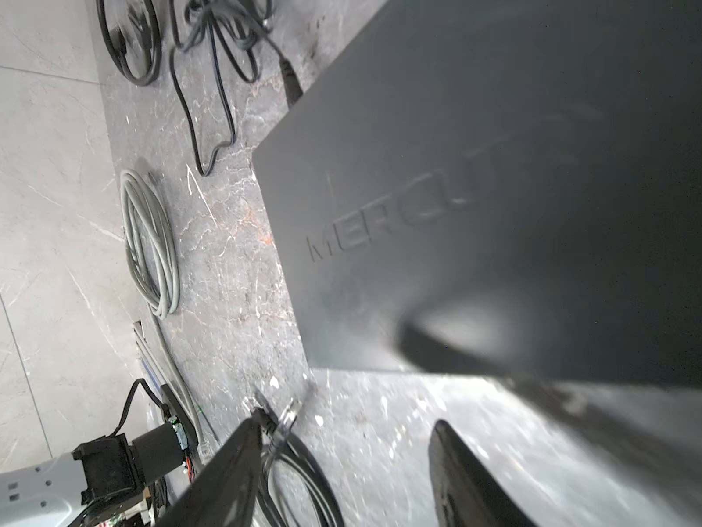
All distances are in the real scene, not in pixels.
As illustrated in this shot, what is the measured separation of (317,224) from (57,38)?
66.1 cm

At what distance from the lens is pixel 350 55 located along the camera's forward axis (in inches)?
3.64

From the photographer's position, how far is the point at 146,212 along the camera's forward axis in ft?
1.045

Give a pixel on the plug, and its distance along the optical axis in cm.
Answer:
[291, 87], 13.4 cm

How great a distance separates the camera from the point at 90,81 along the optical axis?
1.650ft

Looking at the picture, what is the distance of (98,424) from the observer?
65.3 cm

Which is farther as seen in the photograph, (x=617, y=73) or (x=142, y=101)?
(x=142, y=101)

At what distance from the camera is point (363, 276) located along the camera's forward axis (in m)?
0.107

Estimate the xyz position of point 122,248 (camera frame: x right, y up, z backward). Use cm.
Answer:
(-47.0, 2.8, -59.6)

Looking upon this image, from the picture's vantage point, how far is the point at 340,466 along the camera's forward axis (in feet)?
0.602

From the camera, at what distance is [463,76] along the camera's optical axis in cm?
7.2

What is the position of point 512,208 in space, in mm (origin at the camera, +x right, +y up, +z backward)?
(38, 12, -70)

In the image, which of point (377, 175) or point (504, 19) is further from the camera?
point (377, 175)

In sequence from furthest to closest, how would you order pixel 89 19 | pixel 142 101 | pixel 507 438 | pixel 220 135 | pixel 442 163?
pixel 89 19 > pixel 142 101 > pixel 220 135 > pixel 507 438 > pixel 442 163

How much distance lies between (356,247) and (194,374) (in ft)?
1.192

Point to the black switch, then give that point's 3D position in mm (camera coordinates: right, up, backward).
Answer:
[467, 136], at (29, 29, -74)

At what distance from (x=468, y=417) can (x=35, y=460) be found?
0.894 m

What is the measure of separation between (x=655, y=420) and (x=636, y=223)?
5.7 cm

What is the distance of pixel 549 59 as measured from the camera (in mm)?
60
